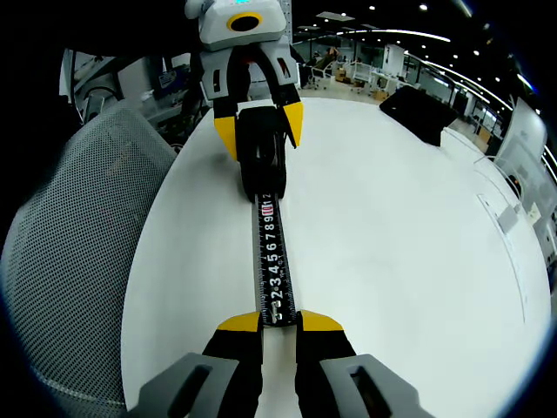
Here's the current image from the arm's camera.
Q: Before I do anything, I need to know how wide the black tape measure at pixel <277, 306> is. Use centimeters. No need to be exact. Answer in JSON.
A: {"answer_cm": 2}
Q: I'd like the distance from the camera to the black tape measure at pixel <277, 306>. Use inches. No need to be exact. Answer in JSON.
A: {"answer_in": 5}
